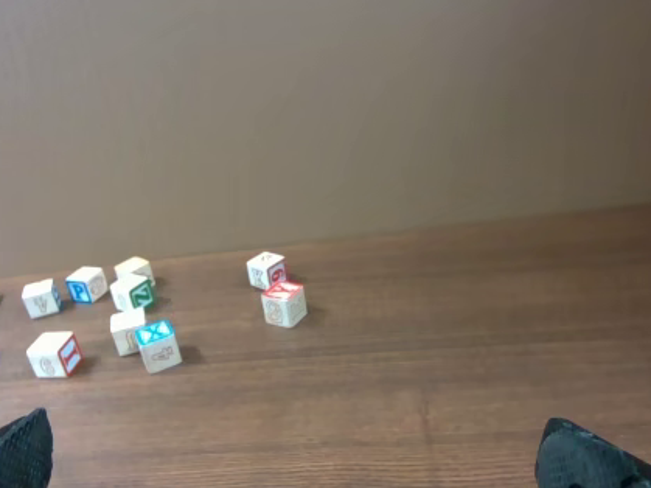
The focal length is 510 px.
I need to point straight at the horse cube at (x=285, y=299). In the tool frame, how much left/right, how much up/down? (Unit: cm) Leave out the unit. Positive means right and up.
-1.1, -15.4

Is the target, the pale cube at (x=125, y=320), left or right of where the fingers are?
left

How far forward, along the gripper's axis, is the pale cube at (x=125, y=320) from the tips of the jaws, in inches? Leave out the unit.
12.7

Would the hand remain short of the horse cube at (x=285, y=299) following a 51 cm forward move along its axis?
no

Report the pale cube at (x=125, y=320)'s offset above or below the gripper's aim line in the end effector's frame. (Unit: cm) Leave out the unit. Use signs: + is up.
-17.4

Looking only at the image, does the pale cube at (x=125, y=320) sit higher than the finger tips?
yes

